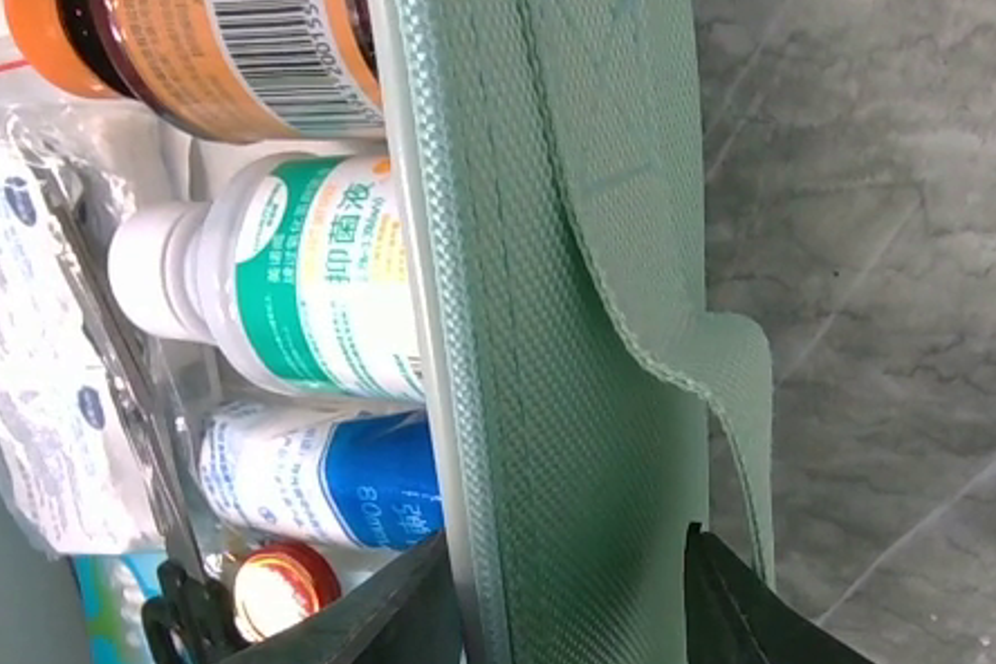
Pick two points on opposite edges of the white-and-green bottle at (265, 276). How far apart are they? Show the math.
Physical size ≈ 4.1 cm
Edge pixels: (263, 158), (268, 389)
Size in the image = √((268 − 263)² + (389 − 158)²) = 231 px
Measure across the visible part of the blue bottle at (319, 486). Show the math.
Physical size ≈ 2.7 cm
Edge pixels: (317, 540), (323, 412)
Size in the image = √((323 − 317)² + (540 − 412)²) = 128 px
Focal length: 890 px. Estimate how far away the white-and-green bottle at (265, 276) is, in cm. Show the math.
Distance = focal length × physical size / size in the image = 890 × 4.1 / 231 = 15.8 cm
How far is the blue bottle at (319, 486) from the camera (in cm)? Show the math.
Distance = focal length × physical size / size in the image = 890 × 2.7 / 128 = 18.8 cm
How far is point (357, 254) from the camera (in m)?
0.14
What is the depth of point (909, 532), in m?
0.17
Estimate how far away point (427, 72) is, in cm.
9.2
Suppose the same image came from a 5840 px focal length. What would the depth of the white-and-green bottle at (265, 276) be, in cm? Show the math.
Distance = focal length × physical size / size in the image = 5840 × 4.1 / 231 = 103.7 cm
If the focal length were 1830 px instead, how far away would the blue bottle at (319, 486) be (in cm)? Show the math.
Distance = focal length × physical size / size in the image = 1830 × 2.7 / 128 = 38.6 cm
